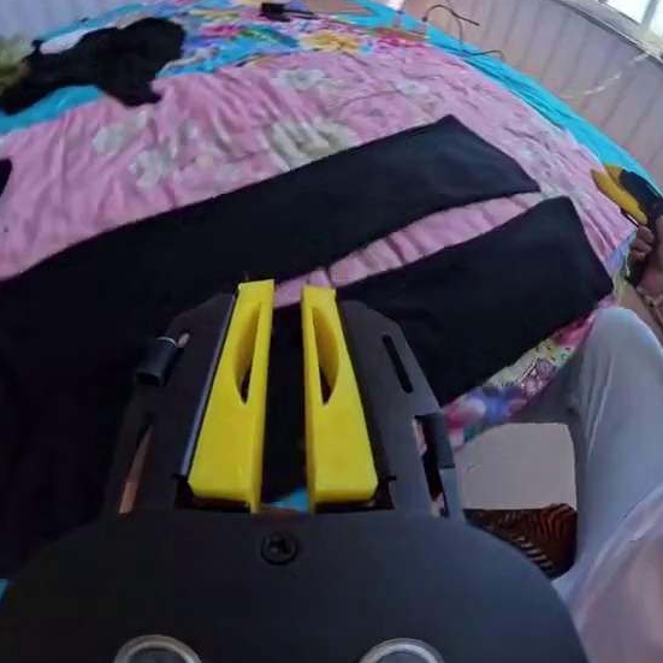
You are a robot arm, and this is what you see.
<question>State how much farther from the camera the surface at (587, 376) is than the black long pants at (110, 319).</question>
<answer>About 102 millimetres.</answer>
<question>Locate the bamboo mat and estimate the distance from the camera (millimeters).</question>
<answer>I can't see the bamboo mat here.</answer>
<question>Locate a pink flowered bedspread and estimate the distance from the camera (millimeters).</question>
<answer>(194, 138), 465 millimetres</answer>
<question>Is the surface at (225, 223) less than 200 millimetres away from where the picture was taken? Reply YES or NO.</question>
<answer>NO.</answer>
